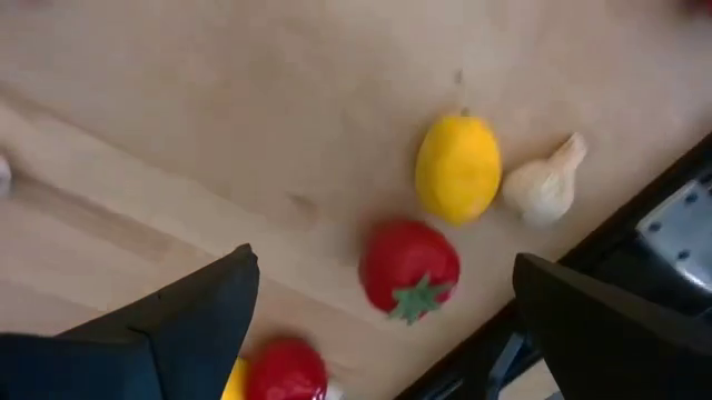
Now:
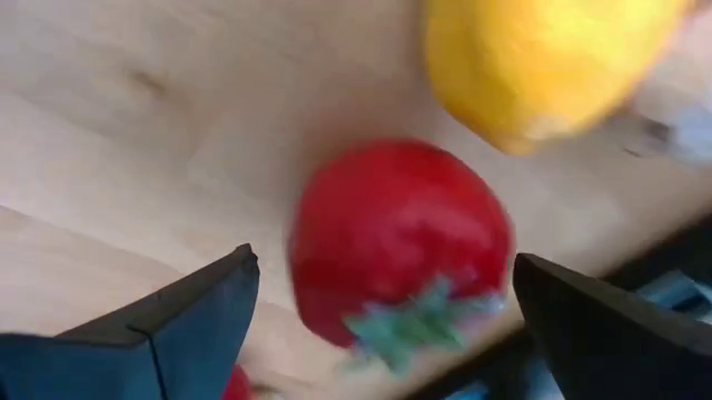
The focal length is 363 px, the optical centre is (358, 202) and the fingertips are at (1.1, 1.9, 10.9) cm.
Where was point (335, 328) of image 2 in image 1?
[388, 297]
